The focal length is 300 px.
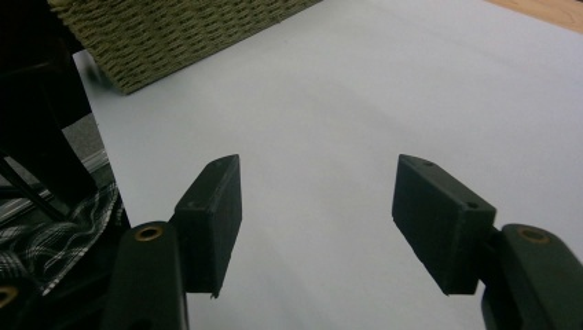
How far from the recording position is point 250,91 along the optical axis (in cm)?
35.9

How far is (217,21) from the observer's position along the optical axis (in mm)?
390

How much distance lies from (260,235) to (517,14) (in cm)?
40.8

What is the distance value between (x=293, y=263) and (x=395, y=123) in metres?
0.170

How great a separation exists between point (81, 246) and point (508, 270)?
1.185ft

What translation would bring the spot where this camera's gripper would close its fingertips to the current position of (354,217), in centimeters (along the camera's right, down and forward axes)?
(4.4, 3.8, 13.8)

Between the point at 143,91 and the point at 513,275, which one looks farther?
the point at 143,91

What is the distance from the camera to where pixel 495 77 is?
0.313 meters

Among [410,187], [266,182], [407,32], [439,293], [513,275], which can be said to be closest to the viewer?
[513,275]

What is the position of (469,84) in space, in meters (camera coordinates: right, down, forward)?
(0.188, -0.085, 0.314)

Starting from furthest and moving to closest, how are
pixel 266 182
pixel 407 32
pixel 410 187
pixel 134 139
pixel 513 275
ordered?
pixel 407 32, pixel 134 139, pixel 266 182, pixel 410 187, pixel 513 275

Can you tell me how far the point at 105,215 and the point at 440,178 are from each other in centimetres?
36.9

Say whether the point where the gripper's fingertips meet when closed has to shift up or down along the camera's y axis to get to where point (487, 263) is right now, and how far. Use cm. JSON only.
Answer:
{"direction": "down", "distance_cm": 1.8}

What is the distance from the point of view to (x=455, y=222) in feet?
0.244

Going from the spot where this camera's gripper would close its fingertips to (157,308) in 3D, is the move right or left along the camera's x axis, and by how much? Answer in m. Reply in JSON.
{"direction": "left", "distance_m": 0.032}

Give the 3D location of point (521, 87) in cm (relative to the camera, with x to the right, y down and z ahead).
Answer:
(23.4, -7.8, 30.0)

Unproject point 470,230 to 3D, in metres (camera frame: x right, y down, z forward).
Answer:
(0.044, 0.016, 0.073)

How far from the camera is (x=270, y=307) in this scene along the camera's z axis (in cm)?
22.1

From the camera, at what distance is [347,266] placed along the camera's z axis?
22.9 centimetres

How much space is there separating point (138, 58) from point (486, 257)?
0.412m

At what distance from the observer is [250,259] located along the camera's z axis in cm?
24.4

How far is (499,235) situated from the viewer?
7.0 centimetres

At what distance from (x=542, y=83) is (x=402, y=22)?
176 millimetres

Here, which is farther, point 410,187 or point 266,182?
point 266,182

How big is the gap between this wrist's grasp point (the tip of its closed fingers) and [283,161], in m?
0.182

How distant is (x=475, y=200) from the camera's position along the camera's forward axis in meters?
0.075
